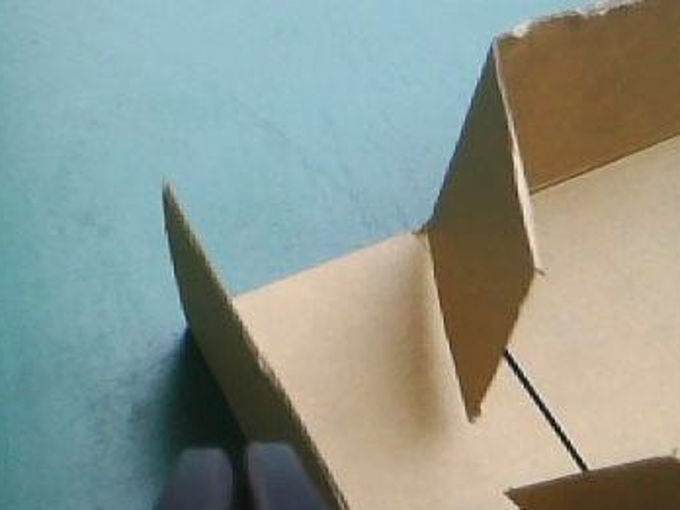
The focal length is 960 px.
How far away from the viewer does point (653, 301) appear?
0.40 metres

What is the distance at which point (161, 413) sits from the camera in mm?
334

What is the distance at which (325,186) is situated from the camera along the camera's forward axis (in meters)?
0.41

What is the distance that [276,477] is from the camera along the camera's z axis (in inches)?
4.19

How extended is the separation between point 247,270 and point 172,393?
0.199 feet

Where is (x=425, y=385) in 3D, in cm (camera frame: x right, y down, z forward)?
(3.1, 4.8, 36.1)

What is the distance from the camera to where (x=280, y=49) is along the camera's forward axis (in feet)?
1.45

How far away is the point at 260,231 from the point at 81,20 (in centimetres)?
13.2

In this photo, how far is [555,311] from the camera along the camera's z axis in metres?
0.39

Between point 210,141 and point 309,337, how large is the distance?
9.8 centimetres

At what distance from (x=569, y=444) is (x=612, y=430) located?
0.02 meters

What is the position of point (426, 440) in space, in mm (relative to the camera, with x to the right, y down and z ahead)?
(30, 66, 348)

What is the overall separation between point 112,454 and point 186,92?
0.17 meters

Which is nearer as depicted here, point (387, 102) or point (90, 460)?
point (90, 460)

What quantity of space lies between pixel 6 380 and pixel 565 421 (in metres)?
0.20

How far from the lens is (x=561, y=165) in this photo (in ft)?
1.35

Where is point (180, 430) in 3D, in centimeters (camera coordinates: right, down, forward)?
(-5.5, 6.1, 33.2)

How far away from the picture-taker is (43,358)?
334mm

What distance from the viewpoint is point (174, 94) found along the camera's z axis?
0.41 meters
